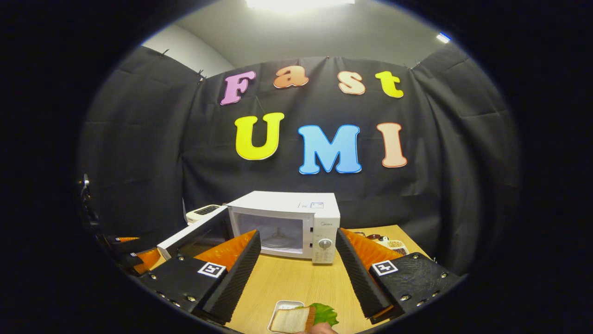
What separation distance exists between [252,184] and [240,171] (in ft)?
0.384

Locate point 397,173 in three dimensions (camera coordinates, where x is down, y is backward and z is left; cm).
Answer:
(2.0, -72.6, -58.4)

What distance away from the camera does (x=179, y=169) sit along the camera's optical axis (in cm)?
81.5

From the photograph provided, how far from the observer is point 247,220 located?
0.521 meters

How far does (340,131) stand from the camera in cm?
78.6

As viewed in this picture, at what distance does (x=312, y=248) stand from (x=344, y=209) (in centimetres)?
40.9

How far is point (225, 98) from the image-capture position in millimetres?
881

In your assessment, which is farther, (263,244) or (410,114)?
(410,114)

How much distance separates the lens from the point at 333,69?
0.796m

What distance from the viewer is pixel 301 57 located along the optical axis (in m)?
0.832

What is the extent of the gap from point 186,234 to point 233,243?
0.776ft

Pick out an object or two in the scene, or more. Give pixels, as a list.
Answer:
- bench (296, 283)
- sandwich (296, 319)

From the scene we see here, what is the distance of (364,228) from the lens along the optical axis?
0.718 metres

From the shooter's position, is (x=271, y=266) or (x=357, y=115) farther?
(x=357, y=115)

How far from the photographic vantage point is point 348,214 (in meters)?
0.768

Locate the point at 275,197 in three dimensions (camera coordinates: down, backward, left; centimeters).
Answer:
(13.6, -64.1, 10.0)

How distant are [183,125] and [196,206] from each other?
692 mm

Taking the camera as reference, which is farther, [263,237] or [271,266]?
[263,237]
